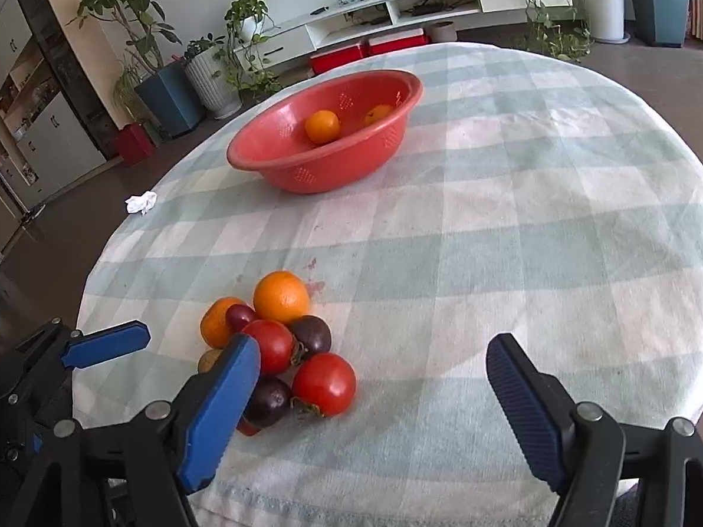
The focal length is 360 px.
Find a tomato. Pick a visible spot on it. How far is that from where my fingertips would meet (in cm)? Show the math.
Where the fingertips would meet: pixel (373, 342), depth ~ 12.9 cm
Tomato: pixel (325, 383), depth ~ 16.6 cm
Ahead = object depth - fingertip depth = 16.6 - 12.9 = 3.7 cm
Right of the fingertips ~ -2.3 cm
Down from the fingertips ~ 3.2 cm
Total distance = sqrt(ahead**2 + right**2 + down**2) = sqrt(3.7**2 + (-2.3)**2 + 3.2**2) = 5.4 cm
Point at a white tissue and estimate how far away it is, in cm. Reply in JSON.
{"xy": [144, 202], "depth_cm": 43.2}
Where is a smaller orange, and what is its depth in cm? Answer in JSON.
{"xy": [213, 327], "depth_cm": 20.8}
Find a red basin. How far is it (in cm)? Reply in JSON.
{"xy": [272, 146], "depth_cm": 37.9}
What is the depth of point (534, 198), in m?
0.238
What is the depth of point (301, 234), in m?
0.294
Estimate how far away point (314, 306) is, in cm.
23.6
